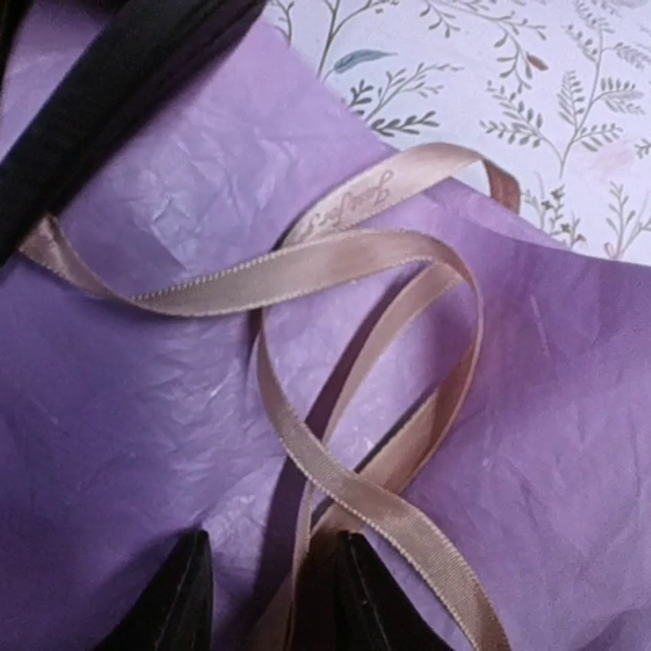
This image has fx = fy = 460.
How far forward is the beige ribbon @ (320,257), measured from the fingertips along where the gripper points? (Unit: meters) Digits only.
0.026
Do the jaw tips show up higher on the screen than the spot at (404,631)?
yes
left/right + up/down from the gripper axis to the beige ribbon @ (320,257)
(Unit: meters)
right: 0.009, up: 0.059
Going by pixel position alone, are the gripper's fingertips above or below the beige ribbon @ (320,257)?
below
